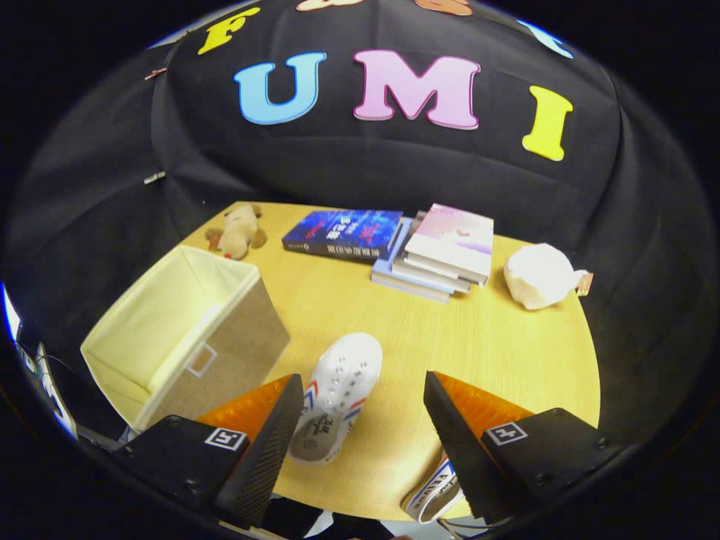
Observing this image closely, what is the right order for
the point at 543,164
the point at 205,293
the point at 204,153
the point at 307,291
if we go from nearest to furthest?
the point at 205,293, the point at 307,291, the point at 543,164, the point at 204,153

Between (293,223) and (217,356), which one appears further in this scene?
(293,223)

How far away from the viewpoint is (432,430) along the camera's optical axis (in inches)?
10.01

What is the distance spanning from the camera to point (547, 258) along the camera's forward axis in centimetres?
38.1

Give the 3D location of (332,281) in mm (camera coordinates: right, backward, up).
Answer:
(-58, -514, -28)

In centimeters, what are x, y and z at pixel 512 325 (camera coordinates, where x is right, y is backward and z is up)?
(29.2, -39.6, -11.8)

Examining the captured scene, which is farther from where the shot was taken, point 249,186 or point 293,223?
point 249,186

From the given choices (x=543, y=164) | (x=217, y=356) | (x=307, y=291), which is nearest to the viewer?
(x=217, y=356)

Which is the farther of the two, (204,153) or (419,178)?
(204,153)

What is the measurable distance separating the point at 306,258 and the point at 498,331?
45.8 centimetres

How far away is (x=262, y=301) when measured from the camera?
0.980 ft

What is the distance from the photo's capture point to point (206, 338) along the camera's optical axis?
0.677ft

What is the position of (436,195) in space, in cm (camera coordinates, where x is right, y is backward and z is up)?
(24.2, -73.2, 27.7)

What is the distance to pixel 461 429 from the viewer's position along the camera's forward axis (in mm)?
73

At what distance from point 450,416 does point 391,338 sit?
12.31 inches

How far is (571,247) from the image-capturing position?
69.2 cm

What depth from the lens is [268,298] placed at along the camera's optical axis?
310 mm

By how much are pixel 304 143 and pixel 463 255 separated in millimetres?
646

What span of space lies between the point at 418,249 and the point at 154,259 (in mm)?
1165

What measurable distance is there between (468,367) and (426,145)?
2.188ft

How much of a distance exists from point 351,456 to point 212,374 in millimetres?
211

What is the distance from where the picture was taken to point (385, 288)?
495 millimetres

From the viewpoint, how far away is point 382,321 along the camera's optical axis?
0.425 metres
